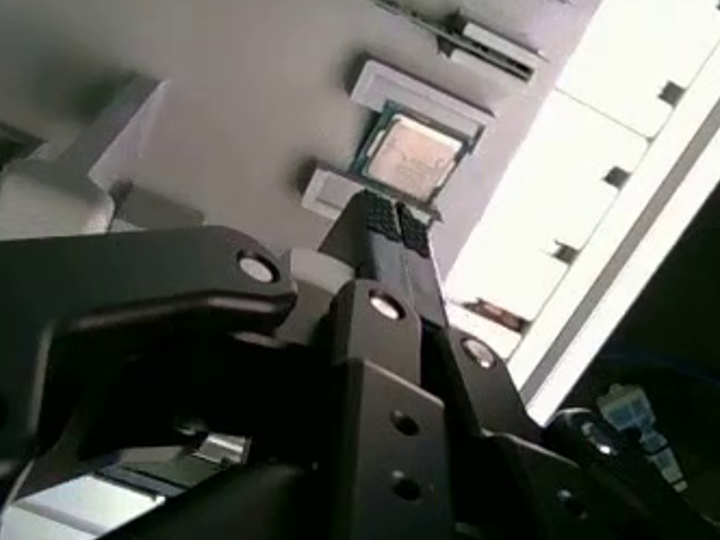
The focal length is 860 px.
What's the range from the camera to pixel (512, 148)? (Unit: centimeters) Pixel (512, 148) sits about 36.0 cm away.
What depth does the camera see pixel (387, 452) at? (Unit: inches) 3.5 in or so.
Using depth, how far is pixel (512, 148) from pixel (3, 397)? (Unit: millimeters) Somewhere around 308 mm.
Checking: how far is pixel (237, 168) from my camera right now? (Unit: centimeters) Around 35.6 cm.
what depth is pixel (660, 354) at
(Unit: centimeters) Approximately 132.3 cm.
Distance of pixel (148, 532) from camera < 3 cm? No
